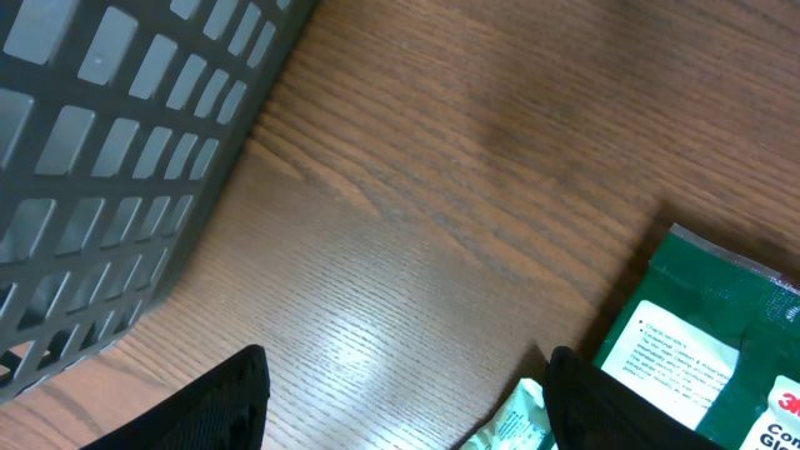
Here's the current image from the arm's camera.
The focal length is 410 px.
[request] From the camera's view, compared with the green package at x=701, y=348, is the grey basket at x=138, y=76 right or left?
[reply] Left.
[request] In the photo, compared with the grey basket at x=138, y=76, is the green package at x=701, y=348 down or up?
[reply] Down.
